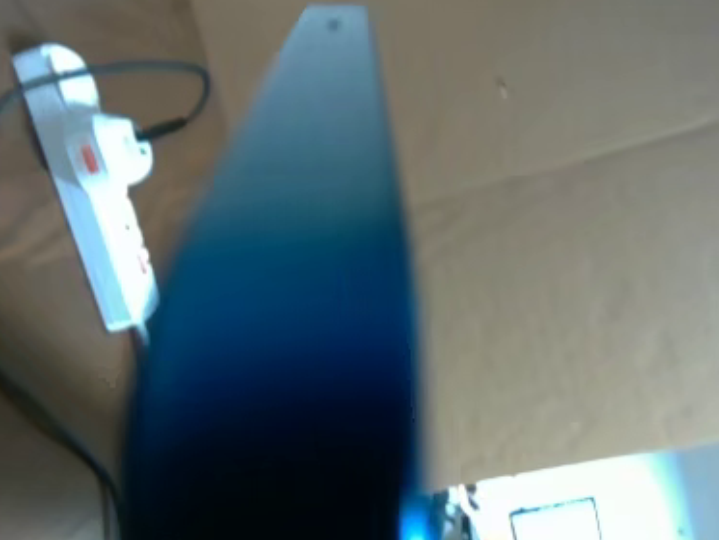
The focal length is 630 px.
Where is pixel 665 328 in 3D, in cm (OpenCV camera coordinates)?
(39.7, 7.7, 81.9)

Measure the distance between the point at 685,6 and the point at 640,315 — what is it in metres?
0.376

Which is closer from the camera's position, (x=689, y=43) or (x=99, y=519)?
(x=99, y=519)

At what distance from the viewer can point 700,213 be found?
78.5 cm

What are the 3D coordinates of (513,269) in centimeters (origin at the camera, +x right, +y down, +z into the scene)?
(20.4, -0.1, 83.6)

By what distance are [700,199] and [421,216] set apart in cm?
34.5

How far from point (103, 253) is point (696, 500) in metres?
3.157

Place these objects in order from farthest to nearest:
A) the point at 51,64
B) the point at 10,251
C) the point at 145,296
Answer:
the point at 145,296 → the point at 51,64 → the point at 10,251

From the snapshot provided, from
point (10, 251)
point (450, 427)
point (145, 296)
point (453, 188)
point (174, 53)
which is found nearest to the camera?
point (10, 251)

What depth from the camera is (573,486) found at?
2.734 meters

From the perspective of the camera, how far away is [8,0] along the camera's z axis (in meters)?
0.436

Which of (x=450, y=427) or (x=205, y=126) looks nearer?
(x=205, y=126)

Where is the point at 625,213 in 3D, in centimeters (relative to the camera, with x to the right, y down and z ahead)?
(33.6, -7.2, 79.9)

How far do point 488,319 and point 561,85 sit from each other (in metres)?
0.312

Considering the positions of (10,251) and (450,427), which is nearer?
(10,251)

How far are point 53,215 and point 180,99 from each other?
0.325 m

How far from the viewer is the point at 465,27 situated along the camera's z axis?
0.781 m

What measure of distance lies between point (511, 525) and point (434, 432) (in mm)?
2025

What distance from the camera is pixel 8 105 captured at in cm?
41.0

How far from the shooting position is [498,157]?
2.653 ft

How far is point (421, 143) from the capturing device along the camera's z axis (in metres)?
0.820

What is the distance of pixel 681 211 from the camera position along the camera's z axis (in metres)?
0.788

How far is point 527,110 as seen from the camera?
79.1 centimetres
